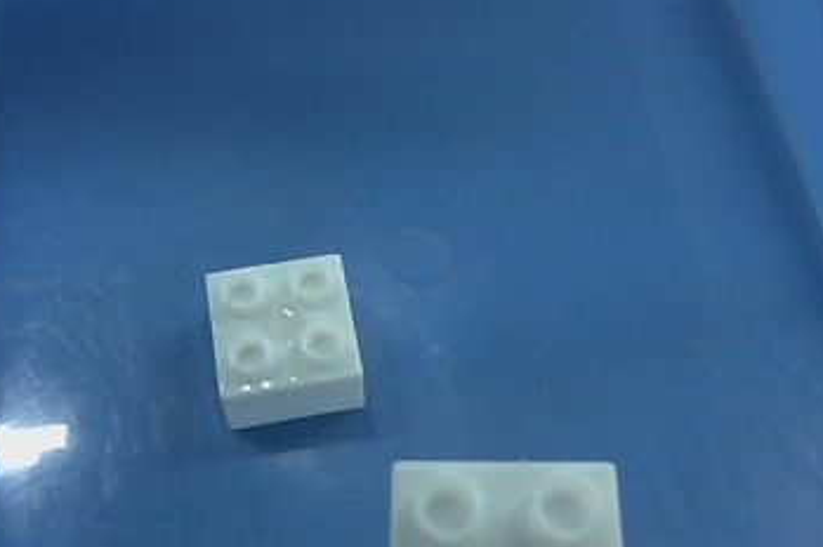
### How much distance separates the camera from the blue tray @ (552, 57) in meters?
around 0.286 metres

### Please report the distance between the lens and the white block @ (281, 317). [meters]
around 0.223 metres

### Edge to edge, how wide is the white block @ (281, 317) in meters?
around 0.028 metres

